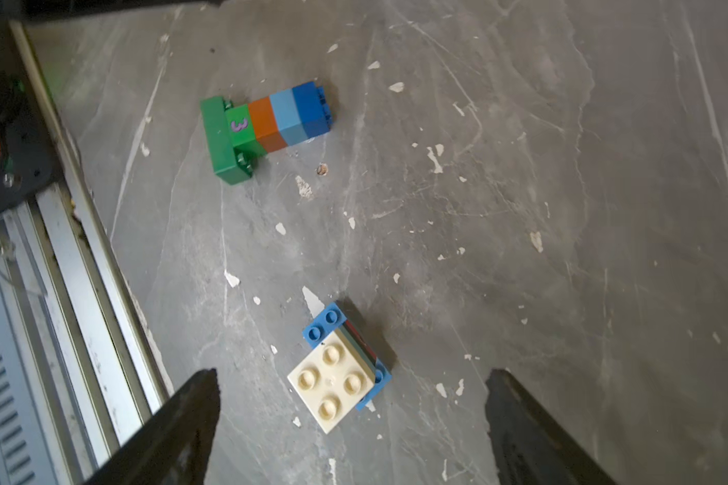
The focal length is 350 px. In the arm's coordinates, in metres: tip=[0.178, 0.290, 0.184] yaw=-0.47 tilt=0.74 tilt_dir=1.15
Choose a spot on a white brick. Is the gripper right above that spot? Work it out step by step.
White brick: at (332, 381)
Where the gripper would land: (354, 347)
Offset right in the picture ≈ -0.011 m
Offset up in the picture ≈ -0.014 m
Picture right, in the arm's axes = (cos(yaw), sin(yaw)) = (cos(-0.47), sin(-0.47)) = (0.892, -0.453)
Picture up, in the arm's axes = (-sin(yaw), cos(yaw)) = (0.453, 0.892)
Move = offset right × picture right + offset up × picture up = -0.011 × (0.892, -0.453) + (-0.014) × (0.453, 0.892) = (-0.016, -0.008) m
New position = tip + move = (0.178, 0.290) + (-0.016, -0.008) = (0.162, 0.282) m
Length of the move = √((-0.016)² + (-0.008)²) = 0.018 m
Lined up (within 0.02 m)? 0.018 < 0.02, so yes
